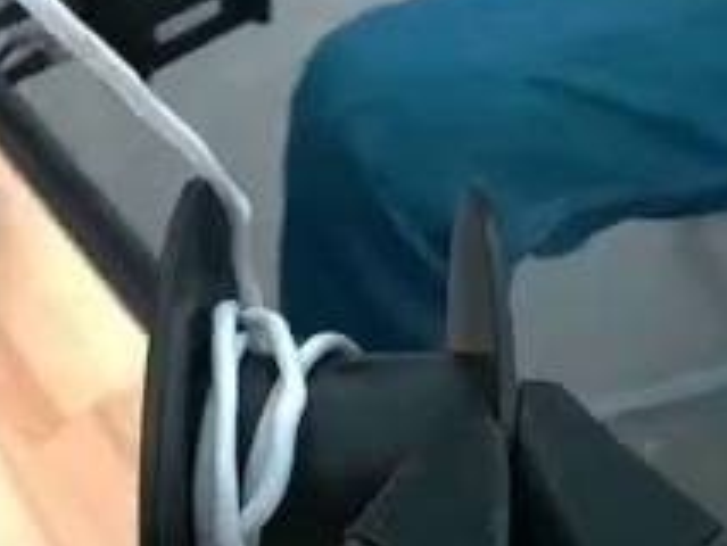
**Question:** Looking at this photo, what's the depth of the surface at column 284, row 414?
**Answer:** 11.9 cm

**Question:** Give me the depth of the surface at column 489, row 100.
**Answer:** 57.5 cm

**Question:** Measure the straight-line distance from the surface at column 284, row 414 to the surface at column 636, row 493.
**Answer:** 5.0 cm

